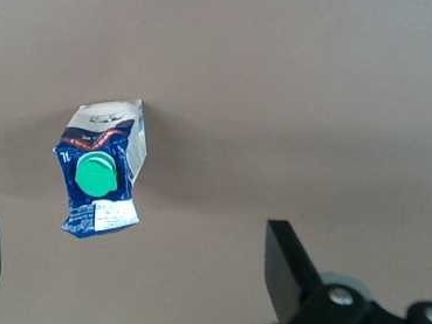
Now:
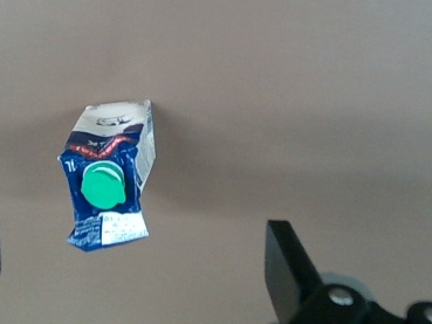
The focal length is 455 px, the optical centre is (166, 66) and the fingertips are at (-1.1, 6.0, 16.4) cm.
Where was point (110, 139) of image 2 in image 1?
[103, 133]
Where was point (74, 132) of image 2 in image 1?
[68, 128]
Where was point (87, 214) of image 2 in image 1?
[80, 202]
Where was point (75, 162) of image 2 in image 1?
[69, 153]
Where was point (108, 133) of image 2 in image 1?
[100, 129]
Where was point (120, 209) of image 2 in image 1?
[112, 197]
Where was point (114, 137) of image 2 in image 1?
[106, 131]
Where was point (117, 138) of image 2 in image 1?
[109, 131]
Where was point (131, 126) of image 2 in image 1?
[123, 122]
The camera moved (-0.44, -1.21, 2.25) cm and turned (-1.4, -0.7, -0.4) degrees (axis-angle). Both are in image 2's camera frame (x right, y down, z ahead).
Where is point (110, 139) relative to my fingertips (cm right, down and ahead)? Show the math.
Same point in image 1: (103, 133)
Lens distortion: small
Without the rotation = (103, 133) rotated by (1.4, 0.7, 0.4) degrees = (108, 121)
Disparity in y = 121 - 139 = -18 px
Pixels from centre = 121 - 66 = 55 px
Depth = (focal length × move down - pixels from centre × move ahead) / disparity = (455 × (-1.21) - 55 × 2.25) / (-18) = (-550.55 - 123.75) / (-18) = -674.3 / (-18) = 37.5 cm
Right of the camera = (x - centre x) × depth / focal length = (110 - 166) × 37.5 / 455 = -4.6 cm
Down from the camera = (y - centre y) × depth / focal length = (139 - 66) × 37.5 / 455 = 6.0 cm
From the fingertips = (right, down, depth) - fingertips = (-4.6, 6.0, 37.5) - (-1.1, 6.0, 16.4) = (-3.5, 0.0, 21.1) cm
Between the fingers? no
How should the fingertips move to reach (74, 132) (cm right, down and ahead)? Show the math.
Same point in image 1: (68, 128)
Lens distortion: small
Without the rotation = (68, 128) rotated by (1.4, 0.7, 0.4) degrees = (74, 116)
Disparity in y = 116 - 132 = -16 px
Pixels from centre = 116 - 66 = 50 px
Depth = (focal length × move down - pixels from centre × move ahead) / disparity = (455 × (-1.21) - 50 × 2.25) / (-16) = (-550.55 - 112.5) / (-16) = -663.05 / (-16) = 41.4 cm
Right of the camera = (x - centre x) × depth / focal length = (74 - 166) × 41.4 / 455 = -8.4 cm
Down from the camera = (y - centre y) × depth / focal length = (132 - 66) × 41.4 / 455 = 6.0 cm
From the fingertips = (right, down, depth) - fingertips = (-8.4, 6.0, 41.4) - (-1.1, 6.0, 16.4) = (-7.3, 0.0, 25.0) cm
Between the fingers? no
